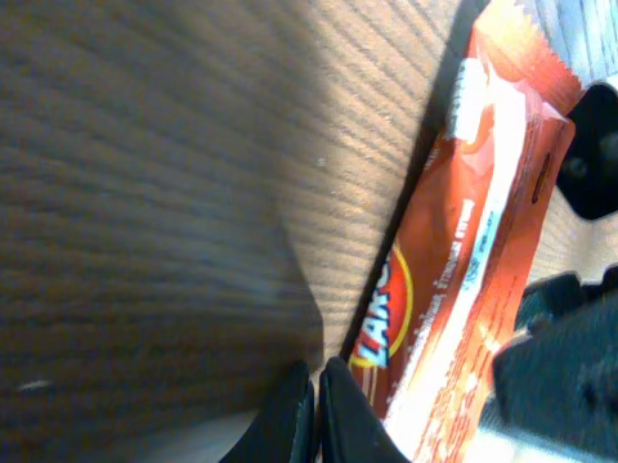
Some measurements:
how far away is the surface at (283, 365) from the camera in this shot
approximately 3.7 inches
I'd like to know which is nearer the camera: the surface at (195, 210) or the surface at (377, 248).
the surface at (195, 210)
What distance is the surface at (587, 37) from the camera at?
approximately 7.7 inches
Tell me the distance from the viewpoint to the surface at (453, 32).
approximately 4.3 inches
